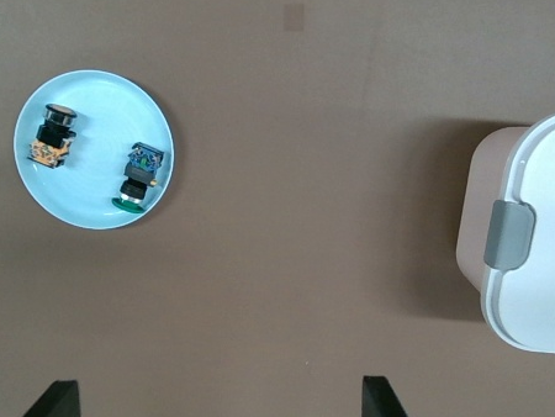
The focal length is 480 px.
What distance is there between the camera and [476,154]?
0.568m

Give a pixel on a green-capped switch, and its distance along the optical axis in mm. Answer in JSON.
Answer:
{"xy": [141, 169], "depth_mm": 540}

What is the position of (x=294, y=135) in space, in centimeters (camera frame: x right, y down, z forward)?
(1.9, -8.7, 56.9)

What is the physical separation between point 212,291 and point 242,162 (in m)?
0.170

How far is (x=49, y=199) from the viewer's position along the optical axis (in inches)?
22.12

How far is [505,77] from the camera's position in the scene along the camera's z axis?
0.568m

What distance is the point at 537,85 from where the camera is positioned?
22.53 inches

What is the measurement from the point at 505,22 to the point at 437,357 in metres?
0.423

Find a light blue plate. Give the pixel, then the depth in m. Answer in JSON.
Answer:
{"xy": [96, 84], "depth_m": 0.542}

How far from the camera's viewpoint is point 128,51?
1.765 feet

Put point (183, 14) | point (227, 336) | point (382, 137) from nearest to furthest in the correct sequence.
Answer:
1. point (183, 14)
2. point (382, 137)
3. point (227, 336)

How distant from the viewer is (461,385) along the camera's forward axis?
657 millimetres

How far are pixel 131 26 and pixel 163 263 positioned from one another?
284 millimetres

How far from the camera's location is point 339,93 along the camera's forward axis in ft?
1.841

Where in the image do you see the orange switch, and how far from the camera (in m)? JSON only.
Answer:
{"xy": [54, 138], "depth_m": 0.528}

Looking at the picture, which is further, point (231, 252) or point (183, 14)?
point (231, 252)

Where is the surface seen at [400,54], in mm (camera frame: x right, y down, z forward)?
(141, -177, 555)

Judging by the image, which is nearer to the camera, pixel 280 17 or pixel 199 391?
pixel 280 17

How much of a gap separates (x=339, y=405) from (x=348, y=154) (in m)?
0.341

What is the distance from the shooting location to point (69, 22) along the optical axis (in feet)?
1.730
